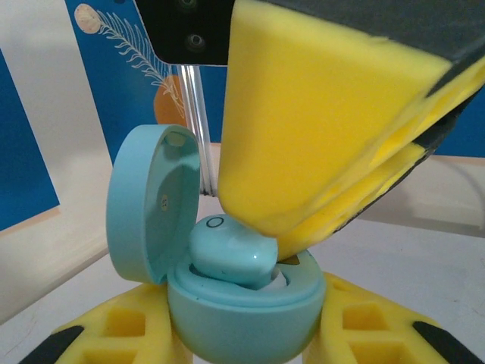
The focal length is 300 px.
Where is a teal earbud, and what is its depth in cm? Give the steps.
Pixel: (228, 252)
Endpoints: (190, 237), (275, 262)
Apparent size = sqrt((275 - 190)^2 + (262 - 237)^2) = 89 px
Physical size: about 2.1 cm
Distance = focal length * physical size / apparent size = 300 * 2.1 / 89 = 7.1 cm
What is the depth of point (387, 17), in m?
0.043
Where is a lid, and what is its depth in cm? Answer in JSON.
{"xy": [152, 205], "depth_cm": 7.9}
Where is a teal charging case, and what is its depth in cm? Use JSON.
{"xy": [229, 322], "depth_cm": 5.8}
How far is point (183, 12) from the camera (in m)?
0.116
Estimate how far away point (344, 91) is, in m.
0.043
